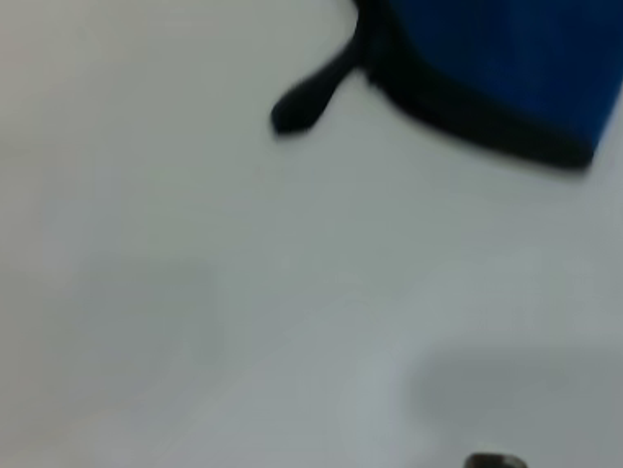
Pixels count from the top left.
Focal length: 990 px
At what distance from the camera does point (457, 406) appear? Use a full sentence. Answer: The distance between the lens and point (457, 406) is 0.351 meters.
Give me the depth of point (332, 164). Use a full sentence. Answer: In this image, the depth of point (332, 164) is roughly 0.367 meters.
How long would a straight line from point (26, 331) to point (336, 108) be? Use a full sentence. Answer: The distance from point (26, 331) to point (336, 108) is 0.139 meters.
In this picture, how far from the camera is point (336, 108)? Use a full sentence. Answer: From the lens, point (336, 108) is about 0.370 meters away.
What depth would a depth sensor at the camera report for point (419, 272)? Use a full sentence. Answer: The distance from the camera to point (419, 272) is 0.359 meters.
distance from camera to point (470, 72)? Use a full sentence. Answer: The distance from the camera to point (470, 72) is 0.358 meters.
